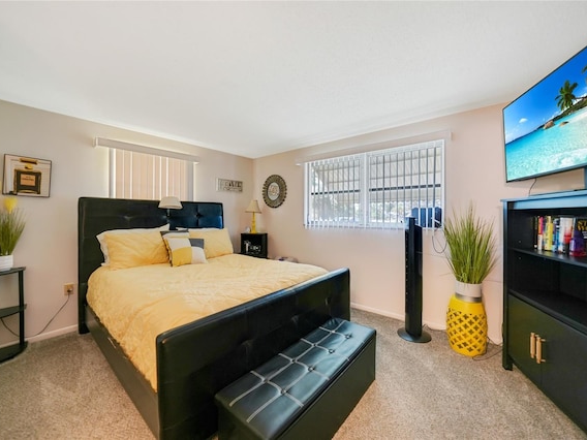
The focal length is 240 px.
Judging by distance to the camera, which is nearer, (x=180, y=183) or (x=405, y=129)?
(x=405, y=129)

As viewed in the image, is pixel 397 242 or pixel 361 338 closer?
pixel 361 338

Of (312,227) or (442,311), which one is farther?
(312,227)

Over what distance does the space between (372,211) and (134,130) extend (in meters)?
3.13

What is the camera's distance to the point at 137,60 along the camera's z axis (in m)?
1.72

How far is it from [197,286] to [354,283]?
2074mm

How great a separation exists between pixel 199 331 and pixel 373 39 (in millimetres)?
1949

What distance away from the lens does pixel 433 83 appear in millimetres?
1956

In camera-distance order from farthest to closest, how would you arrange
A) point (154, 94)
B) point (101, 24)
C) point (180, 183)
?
point (180, 183), point (154, 94), point (101, 24)

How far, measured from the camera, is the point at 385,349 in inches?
85.5

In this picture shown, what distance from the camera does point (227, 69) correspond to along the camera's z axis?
1826mm

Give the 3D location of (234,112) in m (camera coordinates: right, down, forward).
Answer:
(-0.63, -1.15, 2.57)

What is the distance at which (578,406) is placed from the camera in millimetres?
1237

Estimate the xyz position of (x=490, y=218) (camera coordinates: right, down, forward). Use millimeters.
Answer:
(1886, -13, 2240)

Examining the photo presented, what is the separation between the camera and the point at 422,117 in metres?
2.56

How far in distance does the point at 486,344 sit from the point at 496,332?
261 millimetres

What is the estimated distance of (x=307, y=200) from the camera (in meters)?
3.65

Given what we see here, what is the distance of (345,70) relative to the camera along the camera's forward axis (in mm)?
1816

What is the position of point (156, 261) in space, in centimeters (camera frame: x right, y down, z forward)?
(-146, 45, 260)

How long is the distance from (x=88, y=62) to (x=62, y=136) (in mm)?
1244

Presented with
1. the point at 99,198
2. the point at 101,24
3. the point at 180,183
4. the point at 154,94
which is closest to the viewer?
the point at 101,24

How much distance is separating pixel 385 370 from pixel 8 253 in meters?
3.39

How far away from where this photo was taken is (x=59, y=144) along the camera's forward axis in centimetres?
253
